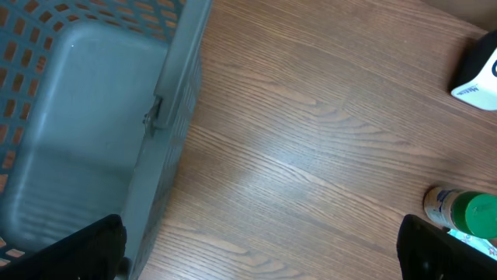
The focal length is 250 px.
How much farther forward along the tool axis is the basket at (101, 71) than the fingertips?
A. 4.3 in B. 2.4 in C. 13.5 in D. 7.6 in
C. 13.5 in
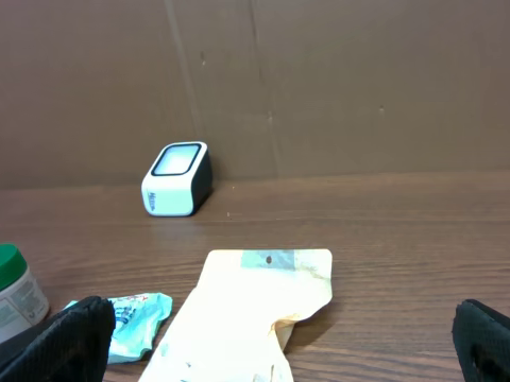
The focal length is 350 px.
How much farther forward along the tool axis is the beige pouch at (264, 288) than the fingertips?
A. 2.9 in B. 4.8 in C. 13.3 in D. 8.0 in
D. 8.0 in
